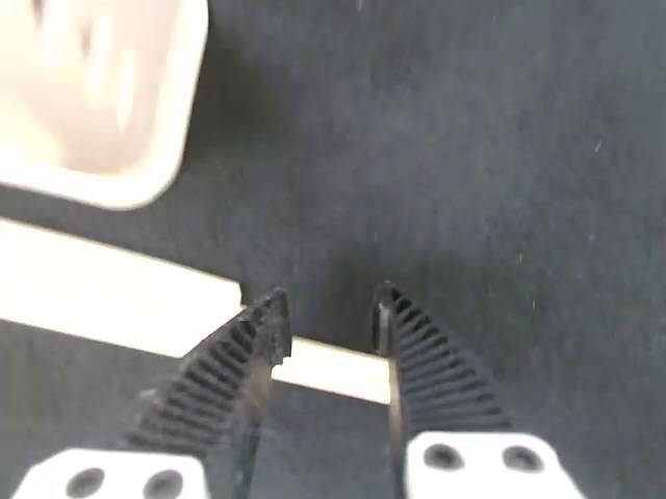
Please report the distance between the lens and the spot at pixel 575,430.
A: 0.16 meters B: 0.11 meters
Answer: A
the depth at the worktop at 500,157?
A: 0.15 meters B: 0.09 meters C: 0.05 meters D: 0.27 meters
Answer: A
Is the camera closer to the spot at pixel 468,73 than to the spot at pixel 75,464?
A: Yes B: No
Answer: B
